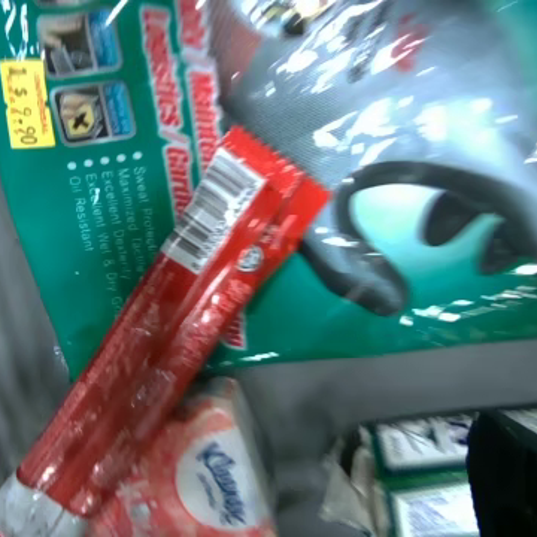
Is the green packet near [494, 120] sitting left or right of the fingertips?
That's right.
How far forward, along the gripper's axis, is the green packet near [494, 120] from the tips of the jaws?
Around 0.060 metres forward.
